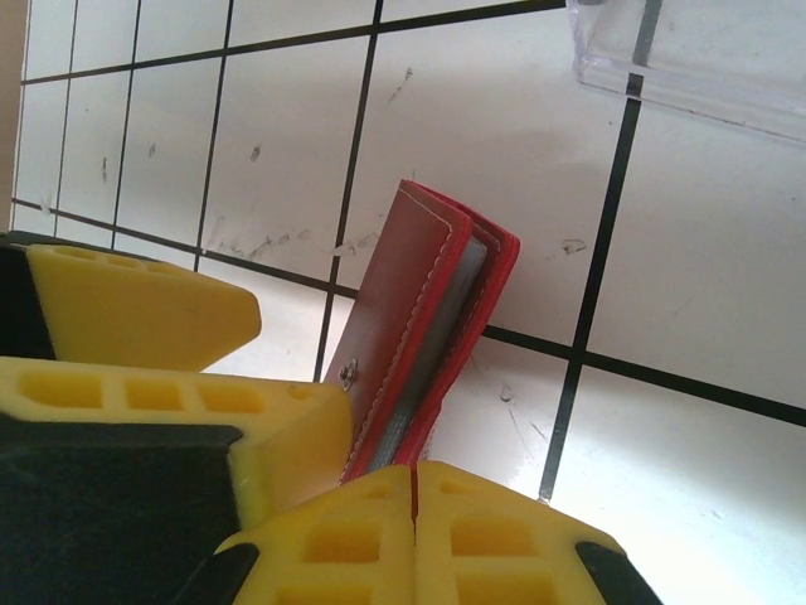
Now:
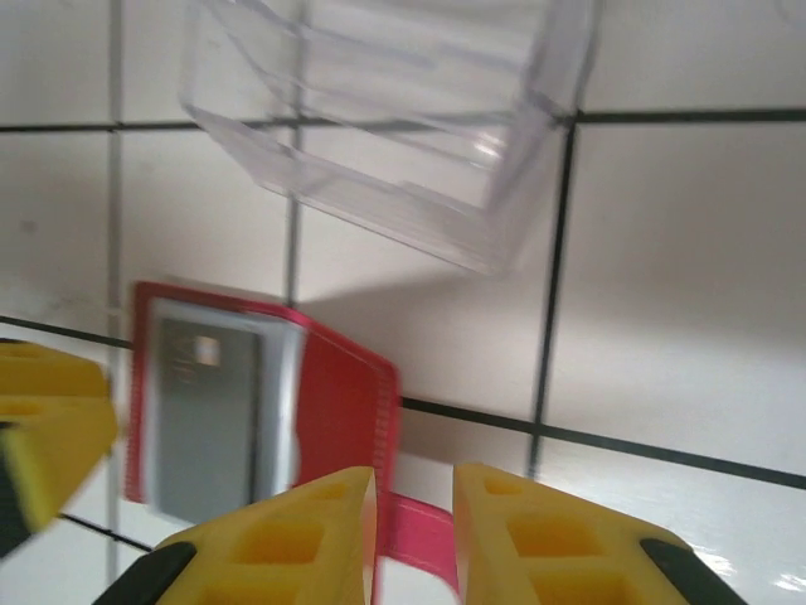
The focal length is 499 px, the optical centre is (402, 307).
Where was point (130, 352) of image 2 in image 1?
[350, 300]
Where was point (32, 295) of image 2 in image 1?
[248, 230]
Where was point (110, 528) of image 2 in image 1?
hidden
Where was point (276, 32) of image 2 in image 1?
out of view
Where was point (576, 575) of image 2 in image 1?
on the gripper
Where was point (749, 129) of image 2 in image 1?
out of view
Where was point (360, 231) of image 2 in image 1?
[760, 138]
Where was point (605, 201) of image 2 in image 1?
out of view
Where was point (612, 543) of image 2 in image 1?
on the gripper
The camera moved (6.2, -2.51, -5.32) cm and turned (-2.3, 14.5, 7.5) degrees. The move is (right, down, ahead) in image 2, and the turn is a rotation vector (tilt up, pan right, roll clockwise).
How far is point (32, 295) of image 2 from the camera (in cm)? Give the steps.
In image 1: (248, 230)
Lens distortion: small
Corrected for the turn = (248, 230) rotated by (2.3, -14.5, -7.5) degrees = (81, 231)
Shift in y = 231 − 295 = -64 px
Pixels from centre = 231 − 307 = -76 px
Depth = (focal length × move down − pixels from centre × move ahead) / shift = (499 × (-2.51) − (-76) × (-5.32)) / (-64) = (-1252.49 − 404.32) / (-64) = -1656.81 / (-64) = 25.9 cm
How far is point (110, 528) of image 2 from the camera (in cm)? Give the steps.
In image 1: hidden, so can't triangulate
Depth by eye ≈ 25.2 cm
